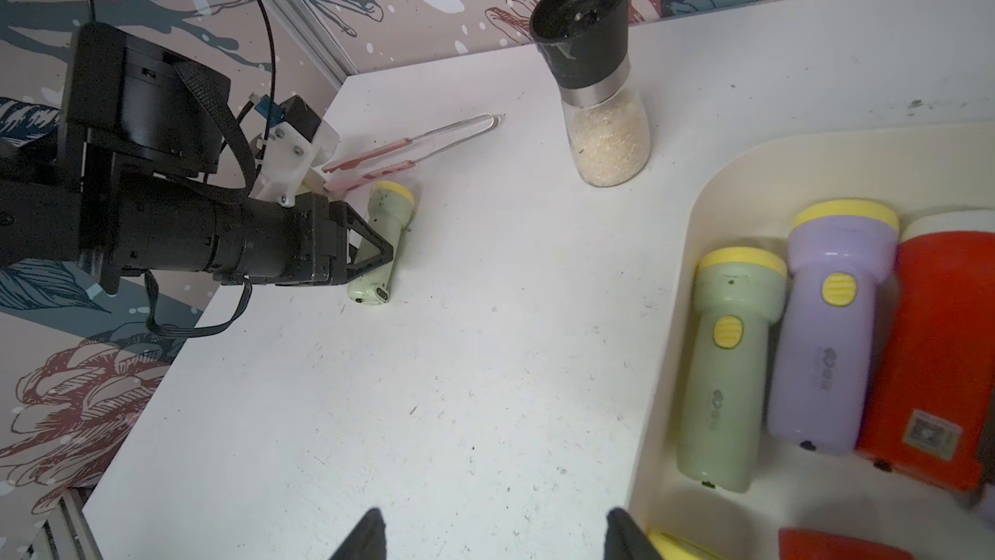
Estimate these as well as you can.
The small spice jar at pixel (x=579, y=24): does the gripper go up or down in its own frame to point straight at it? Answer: In the tool frame, pointing straight at the small spice jar at pixel (x=579, y=24) requires the gripper to move up.
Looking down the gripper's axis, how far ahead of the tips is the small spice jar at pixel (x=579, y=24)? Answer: In the gripper's forward direction, the gap from the tips to the small spice jar at pixel (x=579, y=24) measures 0.23 m.
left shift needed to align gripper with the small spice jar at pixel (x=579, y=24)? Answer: No
